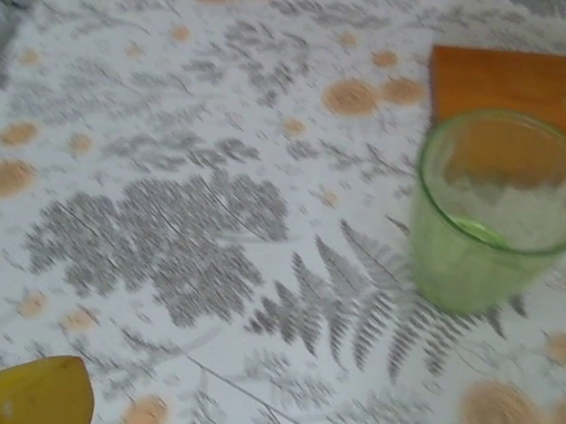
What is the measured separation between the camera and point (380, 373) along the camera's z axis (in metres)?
0.264

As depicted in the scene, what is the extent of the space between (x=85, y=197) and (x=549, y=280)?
290 millimetres

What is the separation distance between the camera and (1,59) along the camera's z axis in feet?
1.356

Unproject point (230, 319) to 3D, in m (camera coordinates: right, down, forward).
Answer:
(-0.028, 0.059, 0.284)

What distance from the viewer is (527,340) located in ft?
0.882

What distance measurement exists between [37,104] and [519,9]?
41.3 cm

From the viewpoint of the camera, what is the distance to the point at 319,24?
16.86 inches

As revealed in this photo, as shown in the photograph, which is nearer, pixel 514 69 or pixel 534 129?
pixel 534 129

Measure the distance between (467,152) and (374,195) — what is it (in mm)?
82

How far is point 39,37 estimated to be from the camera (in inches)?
16.79

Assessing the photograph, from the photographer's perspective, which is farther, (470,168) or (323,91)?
(323,91)

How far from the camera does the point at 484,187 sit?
0.273 metres

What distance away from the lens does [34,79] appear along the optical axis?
397 millimetres

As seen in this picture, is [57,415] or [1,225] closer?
[57,415]

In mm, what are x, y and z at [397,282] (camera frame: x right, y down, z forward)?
(67, 41, 291)

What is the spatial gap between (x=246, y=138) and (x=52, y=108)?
145mm

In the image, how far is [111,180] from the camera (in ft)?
1.119

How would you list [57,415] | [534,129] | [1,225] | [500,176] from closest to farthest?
[57,415] < [534,129] < [500,176] < [1,225]

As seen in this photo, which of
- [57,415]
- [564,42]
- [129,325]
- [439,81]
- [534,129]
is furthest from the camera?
[564,42]

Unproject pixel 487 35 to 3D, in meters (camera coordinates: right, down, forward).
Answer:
(0.176, -0.152, 0.417)

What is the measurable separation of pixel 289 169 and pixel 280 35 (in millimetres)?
144

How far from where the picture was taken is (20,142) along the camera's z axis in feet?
1.189

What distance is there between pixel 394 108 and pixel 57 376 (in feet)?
1.059
